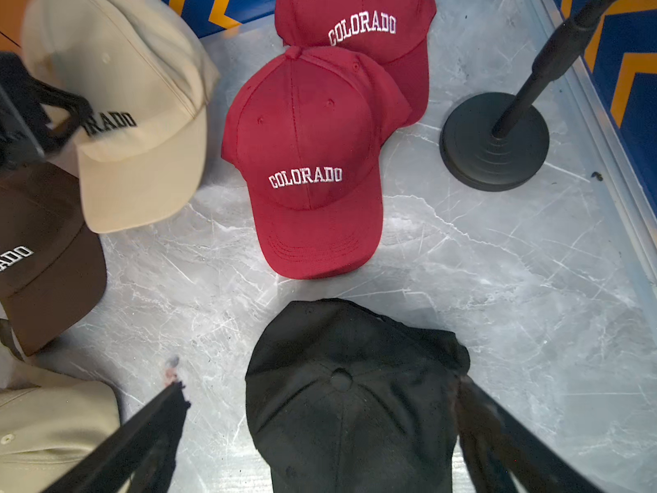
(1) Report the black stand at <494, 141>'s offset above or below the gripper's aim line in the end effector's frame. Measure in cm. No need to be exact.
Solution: Up by 4cm.
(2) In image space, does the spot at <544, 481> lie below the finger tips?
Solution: Yes.
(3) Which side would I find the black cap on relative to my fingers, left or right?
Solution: Right.
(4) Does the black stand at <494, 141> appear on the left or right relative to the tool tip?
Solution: Right.
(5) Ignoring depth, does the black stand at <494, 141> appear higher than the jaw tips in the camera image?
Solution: Yes.
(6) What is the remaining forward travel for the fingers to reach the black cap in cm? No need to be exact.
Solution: About 8cm.
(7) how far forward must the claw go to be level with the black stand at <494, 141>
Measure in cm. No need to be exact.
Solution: About 27cm.
